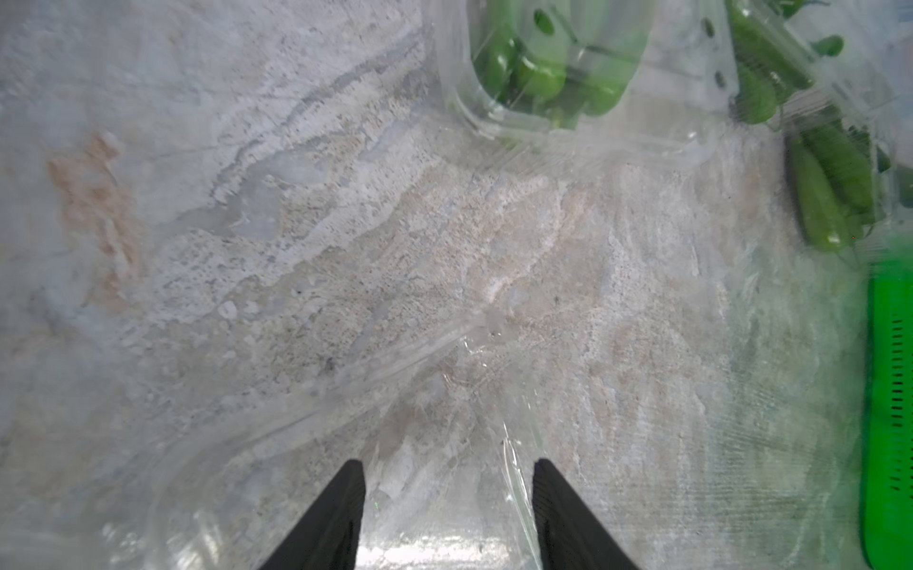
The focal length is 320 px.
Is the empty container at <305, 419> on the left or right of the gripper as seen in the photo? Left
